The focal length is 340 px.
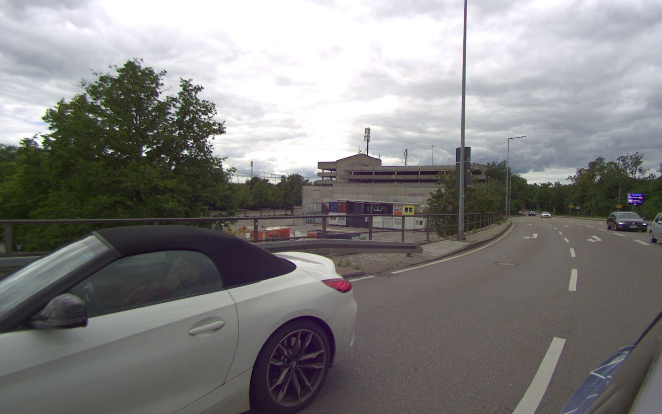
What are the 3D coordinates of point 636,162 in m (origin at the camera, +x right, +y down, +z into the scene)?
(71.75, -9.05, 79.31)

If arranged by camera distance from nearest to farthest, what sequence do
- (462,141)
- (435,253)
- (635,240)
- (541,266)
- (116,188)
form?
(541,266) < (435,253) < (462,141) < (116,188) < (635,240)

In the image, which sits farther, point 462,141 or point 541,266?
point 462,141

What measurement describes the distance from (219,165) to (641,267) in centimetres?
1758

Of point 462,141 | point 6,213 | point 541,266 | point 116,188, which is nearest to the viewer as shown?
point 541,266

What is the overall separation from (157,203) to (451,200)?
2527 centimetres

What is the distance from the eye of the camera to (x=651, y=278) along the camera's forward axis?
24.3 ft

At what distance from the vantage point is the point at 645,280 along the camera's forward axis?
23.3ft

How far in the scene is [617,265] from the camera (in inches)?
359

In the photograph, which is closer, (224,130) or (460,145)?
(460,145)

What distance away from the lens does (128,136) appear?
1678cm

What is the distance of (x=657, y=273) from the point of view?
26.1 ft

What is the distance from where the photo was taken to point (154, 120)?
18771 mm

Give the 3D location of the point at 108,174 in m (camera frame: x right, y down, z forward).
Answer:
(-9.31, -1.19, 14.60)

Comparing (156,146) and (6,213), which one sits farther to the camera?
(6,213)

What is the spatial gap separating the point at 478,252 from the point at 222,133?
1372 centimetres

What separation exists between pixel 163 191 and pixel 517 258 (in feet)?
51.8

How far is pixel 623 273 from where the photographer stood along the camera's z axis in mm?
8001

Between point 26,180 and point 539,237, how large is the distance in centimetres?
2821

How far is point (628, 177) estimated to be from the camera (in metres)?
80.0

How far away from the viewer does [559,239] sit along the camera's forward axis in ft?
55.0

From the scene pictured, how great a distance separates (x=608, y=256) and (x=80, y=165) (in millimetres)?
19461

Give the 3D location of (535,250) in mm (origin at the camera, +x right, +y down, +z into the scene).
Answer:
(7507, 1654, 12287)
